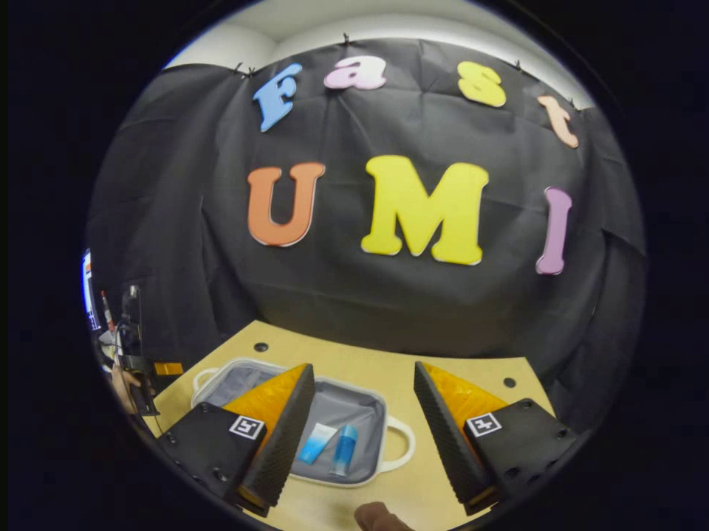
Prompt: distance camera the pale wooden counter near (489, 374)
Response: 60.0 cm or so.

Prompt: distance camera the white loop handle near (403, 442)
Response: 37.0 cm or so.

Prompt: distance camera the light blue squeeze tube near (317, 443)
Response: 34.8 cm or so.

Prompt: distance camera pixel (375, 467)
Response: 26.6 cm or so.

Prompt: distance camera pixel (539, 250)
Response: 55.1 cm or so.

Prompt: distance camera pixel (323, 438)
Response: 36.4 cm or so.

